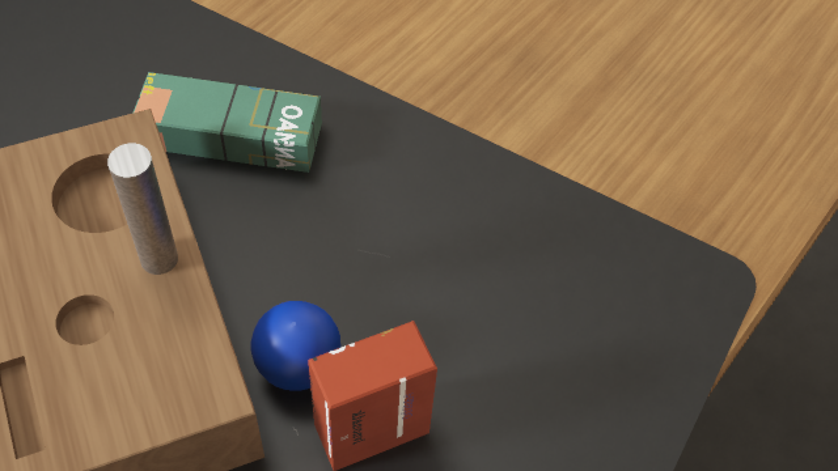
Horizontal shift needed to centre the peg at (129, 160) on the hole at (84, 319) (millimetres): 33
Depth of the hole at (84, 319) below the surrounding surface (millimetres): 6
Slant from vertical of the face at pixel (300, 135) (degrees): 89
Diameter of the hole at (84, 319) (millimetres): 19
